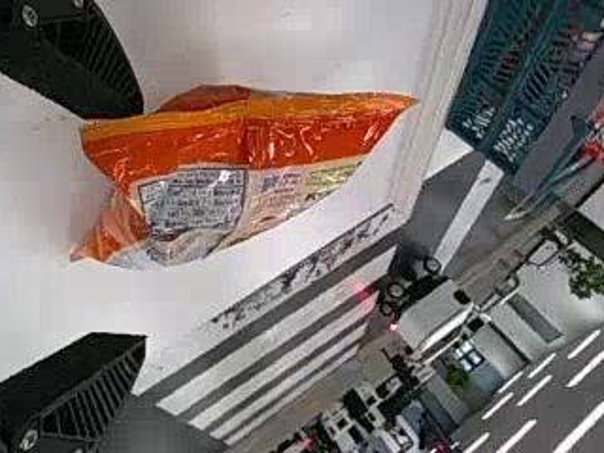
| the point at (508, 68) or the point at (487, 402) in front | The point at (508, 68) |
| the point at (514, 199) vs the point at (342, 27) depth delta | 4.8 m |
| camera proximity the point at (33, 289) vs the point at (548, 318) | The point at (33, 289) |
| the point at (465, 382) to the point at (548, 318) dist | 3.5 m |
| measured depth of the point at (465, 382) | 13.8 m |
